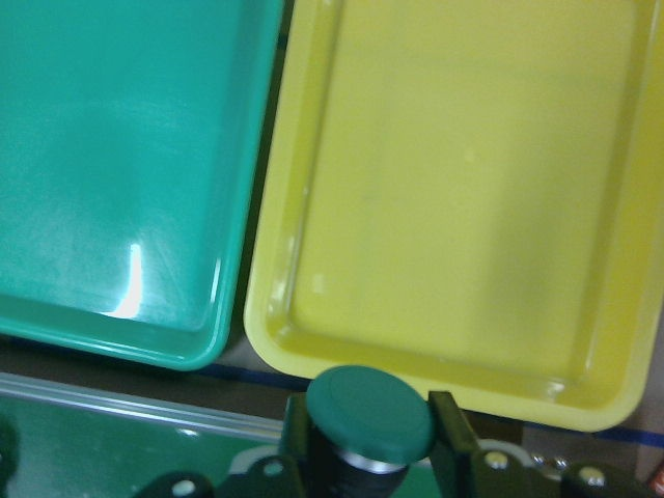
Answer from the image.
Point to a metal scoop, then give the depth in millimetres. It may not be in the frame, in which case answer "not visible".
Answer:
not visible
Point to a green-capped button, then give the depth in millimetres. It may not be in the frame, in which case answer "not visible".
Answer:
(371,414), 138 millimeters
